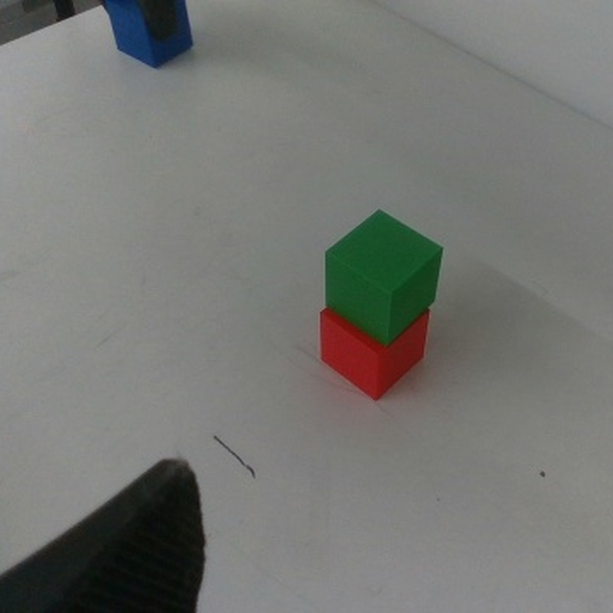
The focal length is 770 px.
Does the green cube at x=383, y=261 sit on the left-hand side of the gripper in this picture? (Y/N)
Y

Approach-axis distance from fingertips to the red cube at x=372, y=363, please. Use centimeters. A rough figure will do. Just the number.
33

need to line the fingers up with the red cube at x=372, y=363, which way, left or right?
left

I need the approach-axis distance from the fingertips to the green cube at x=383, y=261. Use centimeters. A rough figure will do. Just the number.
31

